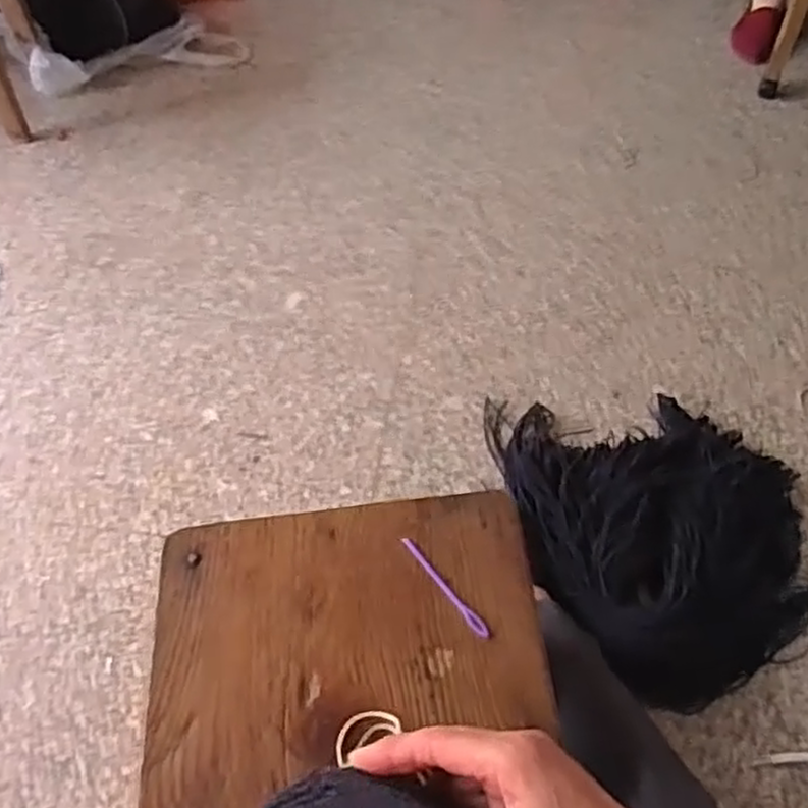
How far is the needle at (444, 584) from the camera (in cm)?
48.6
